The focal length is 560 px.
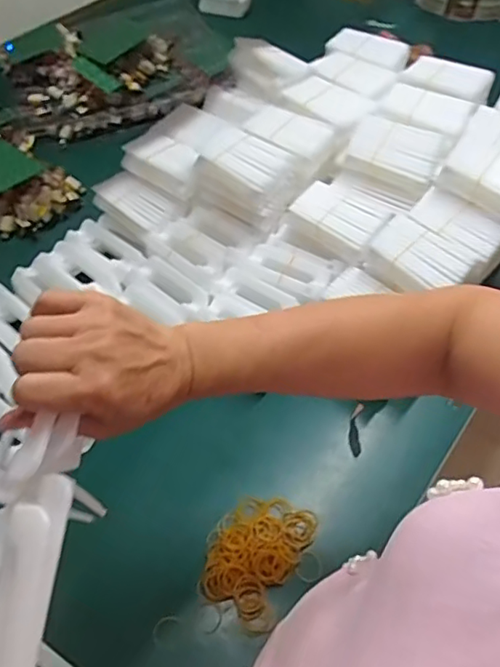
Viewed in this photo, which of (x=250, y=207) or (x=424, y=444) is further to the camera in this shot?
(x=250, y=207)

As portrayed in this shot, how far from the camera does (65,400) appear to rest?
1.001ft

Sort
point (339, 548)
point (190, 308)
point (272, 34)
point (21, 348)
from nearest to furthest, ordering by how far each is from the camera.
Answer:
1. point (21, 348)
2. point (339, 548)
3. point (190, 308)
4. point (272, 34)

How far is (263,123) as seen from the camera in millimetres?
808

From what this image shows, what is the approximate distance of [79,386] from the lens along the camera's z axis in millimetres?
307

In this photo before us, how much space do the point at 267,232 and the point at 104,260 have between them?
0.240m

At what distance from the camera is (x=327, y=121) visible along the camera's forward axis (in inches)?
31.61

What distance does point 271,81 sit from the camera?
2.952ft

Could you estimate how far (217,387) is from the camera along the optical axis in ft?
1.242

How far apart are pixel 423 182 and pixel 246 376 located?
19.19 inches

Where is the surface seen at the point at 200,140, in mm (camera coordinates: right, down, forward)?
(-74, -287, 831)

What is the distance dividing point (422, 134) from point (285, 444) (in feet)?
1.488

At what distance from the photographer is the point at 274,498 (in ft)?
2.135

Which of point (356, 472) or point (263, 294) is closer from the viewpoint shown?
point (356, 472)

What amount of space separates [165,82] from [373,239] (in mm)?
685

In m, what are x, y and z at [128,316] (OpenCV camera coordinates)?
(-0.075, -0.011, 0.346)

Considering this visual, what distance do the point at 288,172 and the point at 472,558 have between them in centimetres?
61.8

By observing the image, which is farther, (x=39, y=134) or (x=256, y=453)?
(x=39, y=134)

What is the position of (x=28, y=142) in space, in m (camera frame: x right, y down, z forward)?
(-0.430, -0.371, 1.081)

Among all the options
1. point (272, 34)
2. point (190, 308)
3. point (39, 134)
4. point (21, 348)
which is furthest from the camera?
point (272, 34)

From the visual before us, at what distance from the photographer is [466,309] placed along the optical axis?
1.230 ft

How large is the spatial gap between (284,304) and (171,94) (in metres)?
0.621

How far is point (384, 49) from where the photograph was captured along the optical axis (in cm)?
89.9
